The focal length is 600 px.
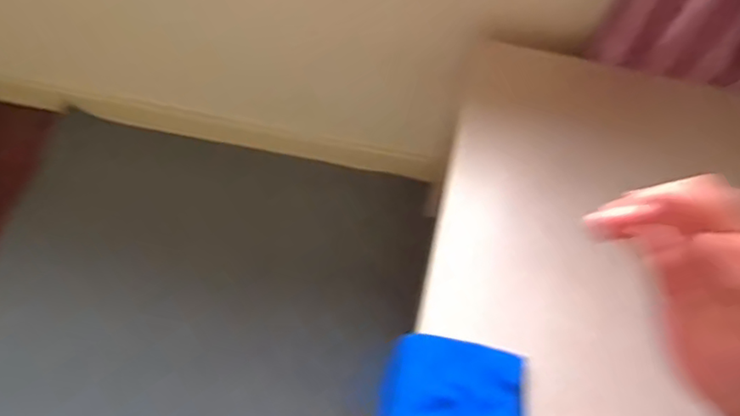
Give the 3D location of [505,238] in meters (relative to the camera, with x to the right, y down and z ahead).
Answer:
(0.168, 0.039, 0.750)

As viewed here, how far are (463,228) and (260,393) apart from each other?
1.908 ft

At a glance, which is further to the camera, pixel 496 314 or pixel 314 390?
pixel 314 390

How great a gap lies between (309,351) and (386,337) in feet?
0.501

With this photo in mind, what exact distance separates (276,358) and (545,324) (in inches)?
23.76

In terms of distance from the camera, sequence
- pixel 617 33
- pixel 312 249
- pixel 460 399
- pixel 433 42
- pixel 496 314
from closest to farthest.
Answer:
pixel 460 399 < pixel 496 314 < pixel 617 33 < pixel 433 42 < pixel 312 249

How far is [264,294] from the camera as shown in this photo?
117.8cm

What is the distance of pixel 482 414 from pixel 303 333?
0.606 m

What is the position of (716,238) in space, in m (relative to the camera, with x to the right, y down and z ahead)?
(0.161, 0.014, 0.284)

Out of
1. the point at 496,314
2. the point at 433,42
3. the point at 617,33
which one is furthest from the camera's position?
the point at 433,42

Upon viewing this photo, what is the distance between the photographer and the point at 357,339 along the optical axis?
1.185 metres

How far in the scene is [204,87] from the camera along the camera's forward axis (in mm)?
1271

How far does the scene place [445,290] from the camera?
2.353 feet

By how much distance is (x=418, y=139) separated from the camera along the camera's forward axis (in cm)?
122.0

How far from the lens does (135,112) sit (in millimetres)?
1310

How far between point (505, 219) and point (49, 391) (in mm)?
710

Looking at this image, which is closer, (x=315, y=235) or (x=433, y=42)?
(x=433, y=42)

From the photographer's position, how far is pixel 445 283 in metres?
0.720

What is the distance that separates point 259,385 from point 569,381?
2.075 ft

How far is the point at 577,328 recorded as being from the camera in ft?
2.356

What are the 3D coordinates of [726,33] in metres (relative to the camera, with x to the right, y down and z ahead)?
(0.431, -0.210, 0.752)

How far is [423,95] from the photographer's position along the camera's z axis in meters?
1.167

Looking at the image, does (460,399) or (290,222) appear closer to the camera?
(460,399)
